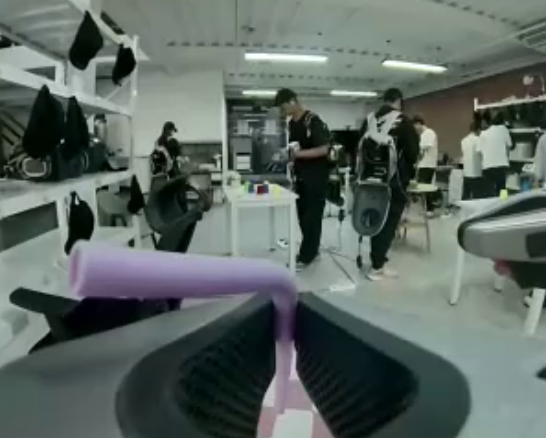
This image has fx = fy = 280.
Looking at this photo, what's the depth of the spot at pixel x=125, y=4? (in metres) 2.161m
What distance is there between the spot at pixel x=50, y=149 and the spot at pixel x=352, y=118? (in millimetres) 5210mm
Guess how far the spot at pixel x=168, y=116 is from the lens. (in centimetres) 469.1cm
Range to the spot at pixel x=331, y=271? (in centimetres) 259.3cm
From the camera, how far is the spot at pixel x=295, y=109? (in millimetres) 2388mm
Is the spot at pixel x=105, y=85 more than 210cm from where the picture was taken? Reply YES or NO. YES
